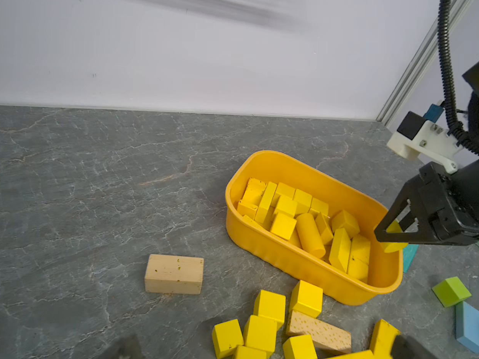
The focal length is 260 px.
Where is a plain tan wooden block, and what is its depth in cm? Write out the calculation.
Position in the image: (172, 272)
Opposite edges: (146, 272), (202, 277)
Apparent span = √((202 − 146)² + (277 − 272)²) = 56 px
Physical span ≈ 5.9 cm
Distance from the camera = focal length × physical span / apparent span = 260 × 5.9 / 56 = 27.4 cm
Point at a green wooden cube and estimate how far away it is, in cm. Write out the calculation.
Position in the image: (451, 292)
Opposite edges: (439, 299), (463, 284)
Apparent span = √((463 − 439)² + (299 − 284)²) = 28 px
Physical span ≈ 4.0 cm
Distance from the camera = focal length × physical span / apparent span = 260 × 4.0 / 28 = 37.1 cm
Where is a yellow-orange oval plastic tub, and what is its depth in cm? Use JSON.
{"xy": [269, 166], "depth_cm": 42.3}
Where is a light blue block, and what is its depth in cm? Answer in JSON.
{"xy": [468, 317], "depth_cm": 36.7}
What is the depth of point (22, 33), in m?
0.39
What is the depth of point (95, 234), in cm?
31.8
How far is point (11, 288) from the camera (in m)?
0.26
